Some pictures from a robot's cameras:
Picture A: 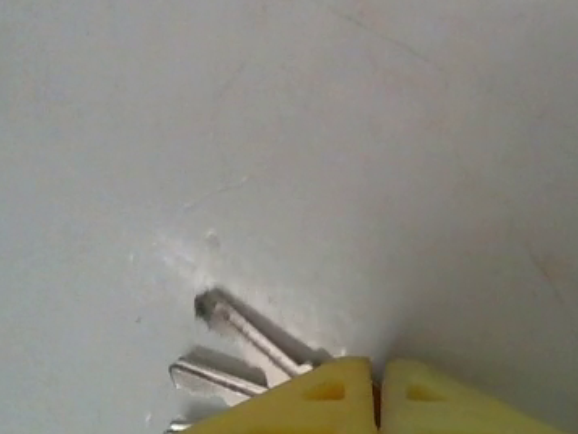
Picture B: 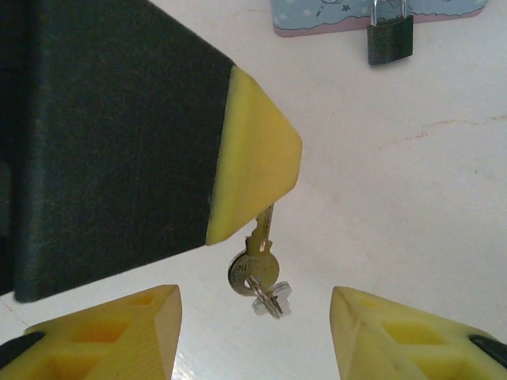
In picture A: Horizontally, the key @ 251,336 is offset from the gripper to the left.
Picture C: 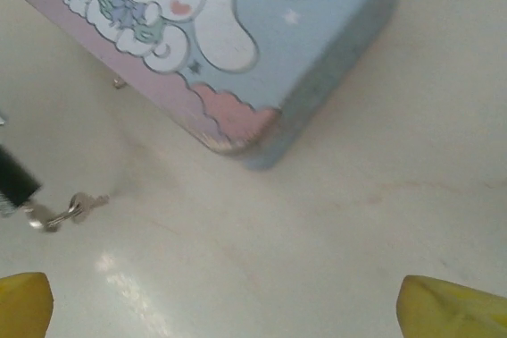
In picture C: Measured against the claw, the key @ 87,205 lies left.
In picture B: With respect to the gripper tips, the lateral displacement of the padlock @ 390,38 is 10 cm to the right.
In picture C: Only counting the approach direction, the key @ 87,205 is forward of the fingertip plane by 12 cm.
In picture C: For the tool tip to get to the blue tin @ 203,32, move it 1 cm to the left, 6 cm up and 8 cm forward.
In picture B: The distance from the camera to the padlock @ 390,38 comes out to 23 cm.
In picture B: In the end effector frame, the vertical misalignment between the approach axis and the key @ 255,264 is 1 cm up.
